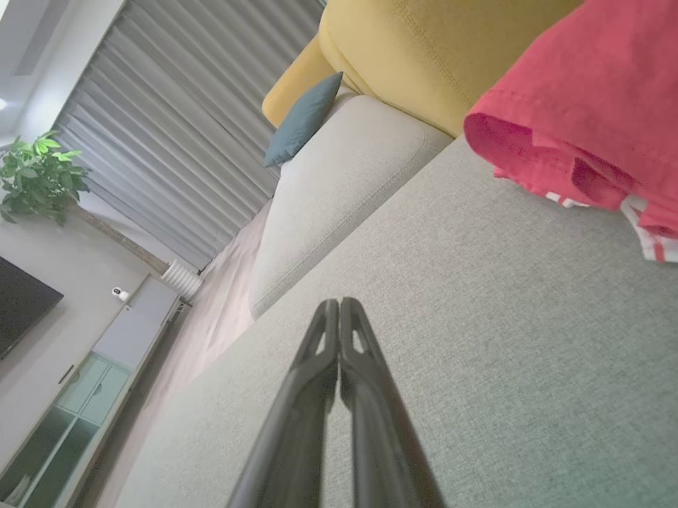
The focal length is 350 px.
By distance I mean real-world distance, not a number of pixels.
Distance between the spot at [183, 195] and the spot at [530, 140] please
In the real scene, the spot at [183, 195] and the spot at [530, 140] are separated by 4.20 m, point to point.
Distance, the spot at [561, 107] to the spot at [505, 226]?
A straight line from the spot at [561, 107] to the spot at [505, 226] would be 0.10 m long.
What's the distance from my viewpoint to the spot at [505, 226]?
From where the picture was taken, the spot at [505, 226] is about 0.26 m away.
